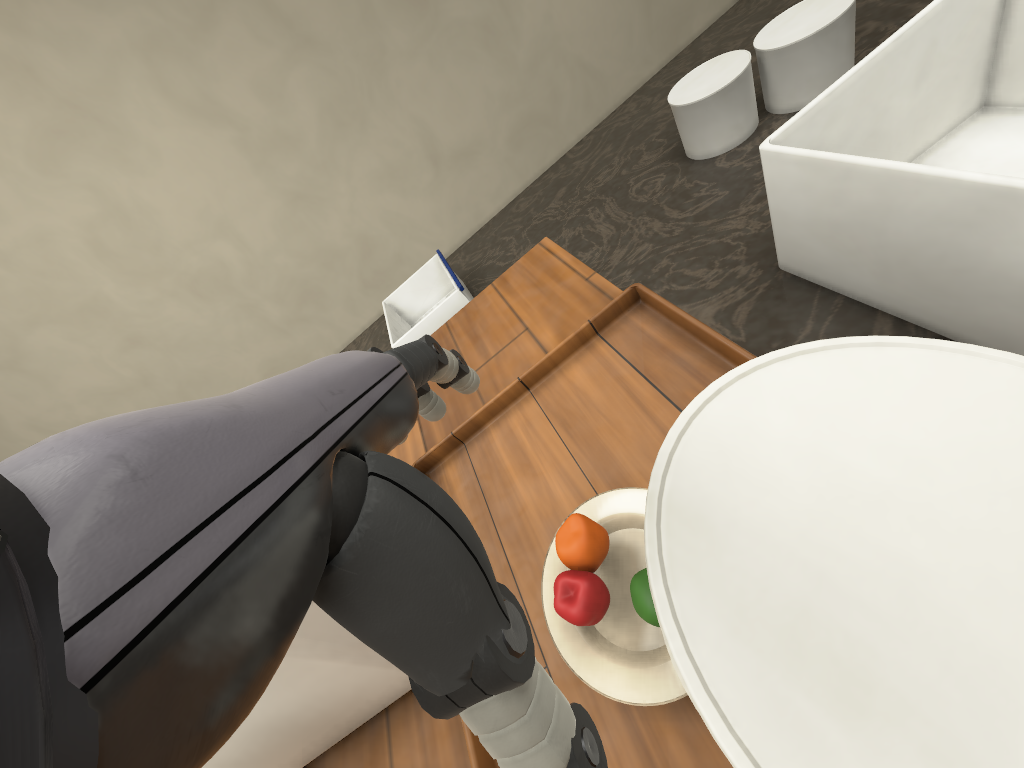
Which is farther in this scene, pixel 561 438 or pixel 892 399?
pixel 561 438

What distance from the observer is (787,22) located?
1.795m

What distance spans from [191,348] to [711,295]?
3.438 metres

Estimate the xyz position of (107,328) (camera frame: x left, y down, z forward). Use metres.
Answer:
(2.733, -0.375, 2.731)

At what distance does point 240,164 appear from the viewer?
97.70 inches

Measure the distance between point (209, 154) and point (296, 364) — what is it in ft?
4.950

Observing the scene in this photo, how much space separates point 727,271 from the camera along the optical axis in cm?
158.9

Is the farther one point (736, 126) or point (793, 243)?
point (736, 126)

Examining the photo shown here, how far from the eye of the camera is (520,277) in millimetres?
758

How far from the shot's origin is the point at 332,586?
2.68 inches

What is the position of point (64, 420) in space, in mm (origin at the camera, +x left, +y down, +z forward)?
(3282, 268, 2965)

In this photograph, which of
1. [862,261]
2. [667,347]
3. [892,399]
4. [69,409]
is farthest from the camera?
[69,409]

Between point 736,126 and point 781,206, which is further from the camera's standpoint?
point 736,126

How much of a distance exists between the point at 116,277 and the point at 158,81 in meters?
1.211

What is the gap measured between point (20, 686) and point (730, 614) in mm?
187

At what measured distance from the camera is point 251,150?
246.2 cm

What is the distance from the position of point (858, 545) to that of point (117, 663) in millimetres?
216

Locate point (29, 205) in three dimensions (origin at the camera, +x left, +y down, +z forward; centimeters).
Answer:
(271.6, -100.5, 227.5)

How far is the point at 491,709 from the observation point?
0.083m

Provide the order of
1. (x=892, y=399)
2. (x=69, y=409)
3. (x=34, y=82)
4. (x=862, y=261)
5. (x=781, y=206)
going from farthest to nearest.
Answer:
(x=69, y=409) > (x=34, y=82) > (x=781, y=206) > (x=862, y=261) > (x=892, y=399)

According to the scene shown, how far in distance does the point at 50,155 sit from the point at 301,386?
136.80 inches

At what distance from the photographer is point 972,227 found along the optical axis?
82.7cm

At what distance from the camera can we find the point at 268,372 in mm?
3272
